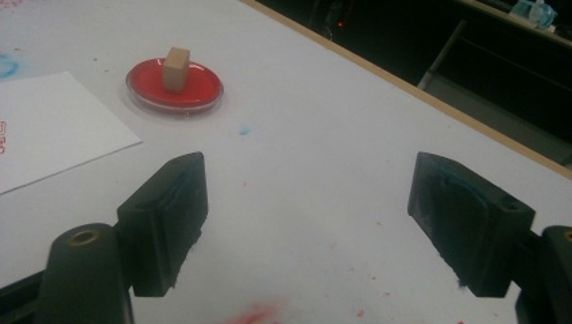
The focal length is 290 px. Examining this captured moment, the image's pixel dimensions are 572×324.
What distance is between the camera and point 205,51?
343mm

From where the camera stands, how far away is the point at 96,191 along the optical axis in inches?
6.79

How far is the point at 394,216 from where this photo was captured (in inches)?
8.85

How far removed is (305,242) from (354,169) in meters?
0.094

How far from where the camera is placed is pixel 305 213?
0.203 meters

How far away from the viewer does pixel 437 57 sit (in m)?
1.462

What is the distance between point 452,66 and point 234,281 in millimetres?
1629

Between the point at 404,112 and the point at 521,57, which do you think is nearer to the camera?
the point at 404,112

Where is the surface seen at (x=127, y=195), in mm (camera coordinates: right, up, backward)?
(-95, -19, -176)

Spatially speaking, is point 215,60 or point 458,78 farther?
point 458,78

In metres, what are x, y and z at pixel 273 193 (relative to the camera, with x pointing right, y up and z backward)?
(-0.008, -0.022, -0.209)

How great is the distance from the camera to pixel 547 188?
1.067 feet

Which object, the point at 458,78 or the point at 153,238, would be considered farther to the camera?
the point at 458,78

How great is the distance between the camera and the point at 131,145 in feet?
0.677

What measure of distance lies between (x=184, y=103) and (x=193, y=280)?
0.460ft

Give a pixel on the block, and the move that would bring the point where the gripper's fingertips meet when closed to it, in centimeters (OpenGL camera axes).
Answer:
[176, 69], offset (-9.3, 8.0, -11.3)

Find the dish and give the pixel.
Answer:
(204,91)

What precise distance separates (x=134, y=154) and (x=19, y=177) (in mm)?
61

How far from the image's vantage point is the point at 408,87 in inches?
19.14
